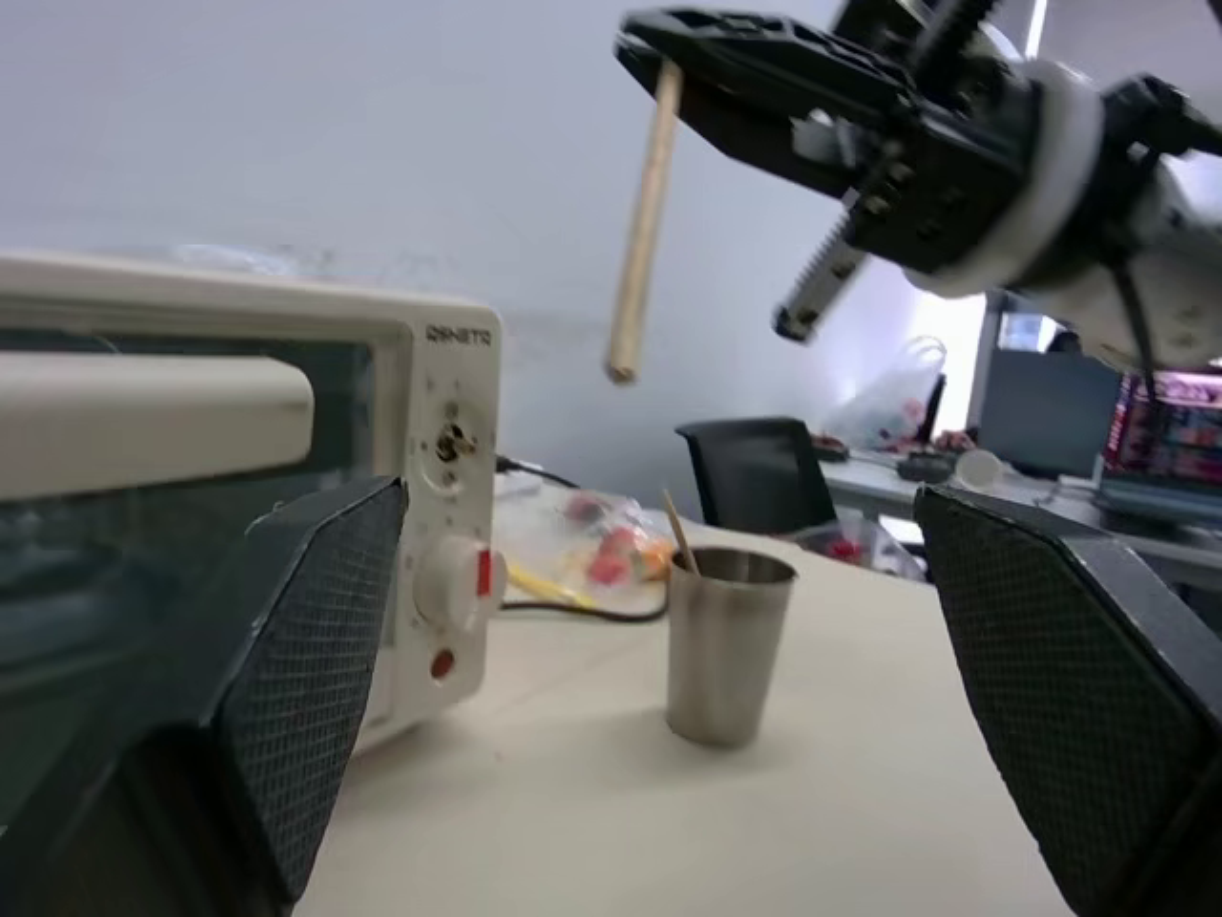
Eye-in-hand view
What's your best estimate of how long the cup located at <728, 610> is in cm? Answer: ~10.1 cm
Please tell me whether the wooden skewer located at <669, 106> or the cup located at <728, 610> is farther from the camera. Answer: the cup
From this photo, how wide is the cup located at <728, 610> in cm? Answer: ~5.3 cm
